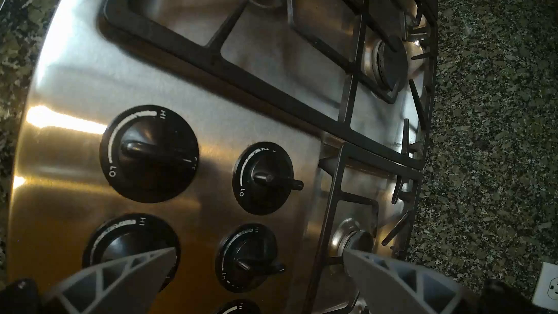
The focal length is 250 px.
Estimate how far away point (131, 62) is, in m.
0.156
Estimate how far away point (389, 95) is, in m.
0.323
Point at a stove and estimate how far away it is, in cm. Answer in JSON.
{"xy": [228, 106], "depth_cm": 20.2}
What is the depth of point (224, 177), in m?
0.208
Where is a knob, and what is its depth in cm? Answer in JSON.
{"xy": [149, 147], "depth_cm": 14.7}
